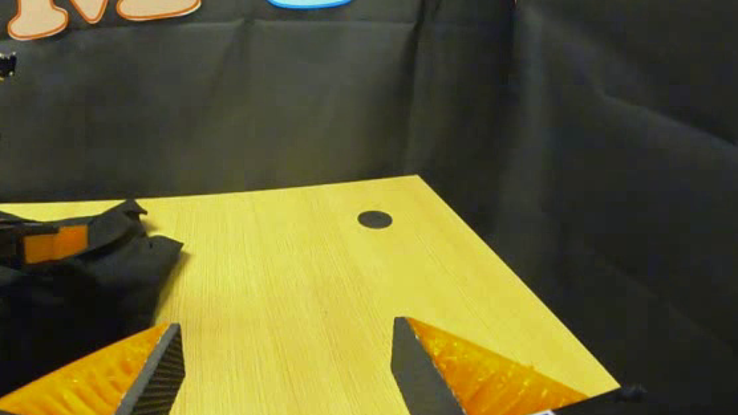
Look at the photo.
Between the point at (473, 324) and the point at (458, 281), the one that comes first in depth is the point at (473, 324).
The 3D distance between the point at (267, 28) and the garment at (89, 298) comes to 580 mm.
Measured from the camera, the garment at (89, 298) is 418 mm away.
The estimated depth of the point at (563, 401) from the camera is 96 mm.
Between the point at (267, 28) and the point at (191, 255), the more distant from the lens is the point at (267, 28).
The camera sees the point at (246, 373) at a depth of 374 mm.
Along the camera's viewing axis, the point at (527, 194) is 982 mm out.
